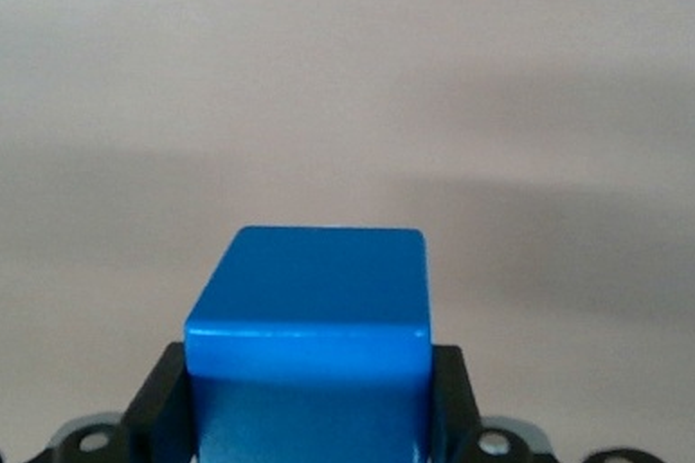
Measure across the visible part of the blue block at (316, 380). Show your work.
Real span ≈ 4.8 cm
Edges: (189, 380), (431, 380)
Span in the image = 431 − 189 = 242 px
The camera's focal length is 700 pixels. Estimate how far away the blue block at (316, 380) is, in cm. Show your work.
Distance = focal length × real span ÷ span in the image = 700 × 4.8 ÷ 242 = 13.9 cm
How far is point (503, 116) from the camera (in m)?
0.328
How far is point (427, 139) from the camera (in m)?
0.333
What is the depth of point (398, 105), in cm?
33.1
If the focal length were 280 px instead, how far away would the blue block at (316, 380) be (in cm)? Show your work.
Distance = focal length × real span ÷ span in the image = 280 × 4.8 ÷ 242 = 5.6 cm
